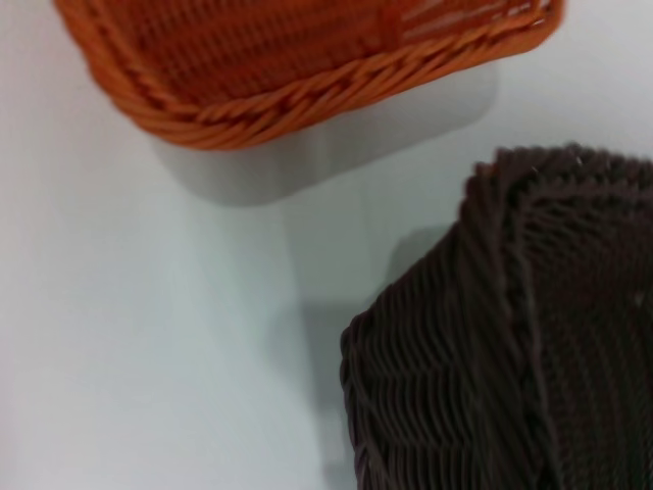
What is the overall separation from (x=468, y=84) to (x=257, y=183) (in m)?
0.119

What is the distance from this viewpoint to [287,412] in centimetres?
28.2

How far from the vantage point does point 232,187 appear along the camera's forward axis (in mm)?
274

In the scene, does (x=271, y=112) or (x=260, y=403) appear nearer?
(x=271, y=112)

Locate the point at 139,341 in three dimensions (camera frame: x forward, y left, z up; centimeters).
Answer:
(26.3, 8.2, -4.0)

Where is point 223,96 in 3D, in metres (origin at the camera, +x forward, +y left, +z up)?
(0.260, 0.046, 0.063)

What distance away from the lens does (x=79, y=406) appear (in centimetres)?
25.9

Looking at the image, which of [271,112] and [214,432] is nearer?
[271,112]

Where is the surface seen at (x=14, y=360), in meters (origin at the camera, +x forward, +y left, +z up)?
(0.251, 0.128, -0.046)

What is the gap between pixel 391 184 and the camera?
0.978ft

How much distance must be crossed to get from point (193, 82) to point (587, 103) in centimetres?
20.7

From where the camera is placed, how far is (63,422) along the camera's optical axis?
25.8 cm

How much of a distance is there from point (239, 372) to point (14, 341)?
3.60 inches

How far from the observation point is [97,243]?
0.257m

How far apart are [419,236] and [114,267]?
14.1 centimetres

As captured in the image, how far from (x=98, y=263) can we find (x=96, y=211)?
2.2 cm

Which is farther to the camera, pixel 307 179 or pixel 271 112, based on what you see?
pixel 307 179

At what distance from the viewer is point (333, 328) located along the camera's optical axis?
288mm

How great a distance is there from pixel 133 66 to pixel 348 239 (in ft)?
0.433

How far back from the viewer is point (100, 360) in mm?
260

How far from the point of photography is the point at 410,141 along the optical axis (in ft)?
0.988
